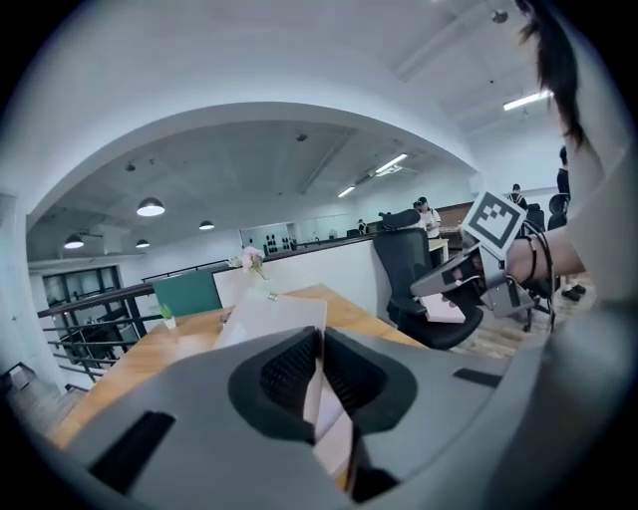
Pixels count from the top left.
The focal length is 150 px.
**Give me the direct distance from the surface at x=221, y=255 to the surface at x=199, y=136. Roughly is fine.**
382 centimetres.

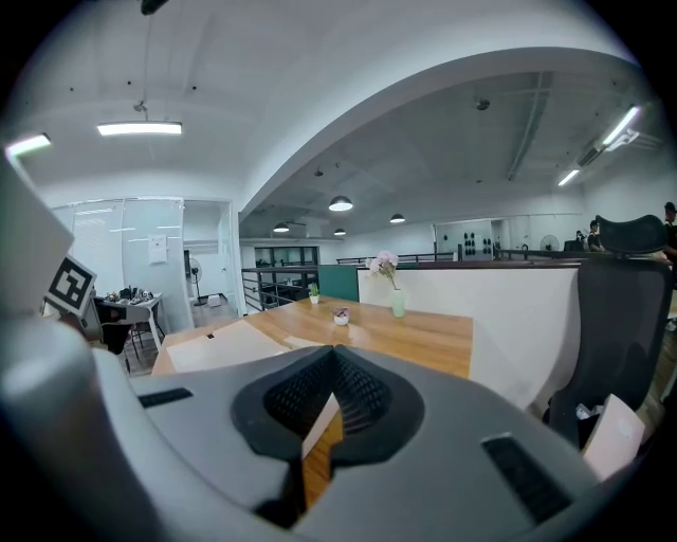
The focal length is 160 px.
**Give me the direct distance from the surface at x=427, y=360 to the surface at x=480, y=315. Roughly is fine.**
38 centimetres.

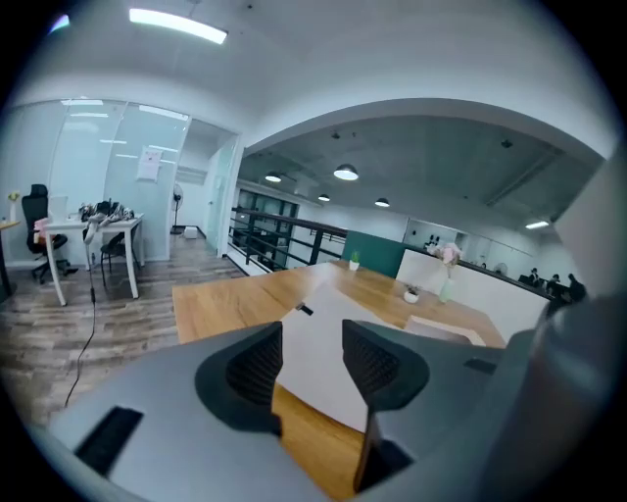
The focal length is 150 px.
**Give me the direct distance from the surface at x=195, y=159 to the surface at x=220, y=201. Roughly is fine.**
292 centimetres.

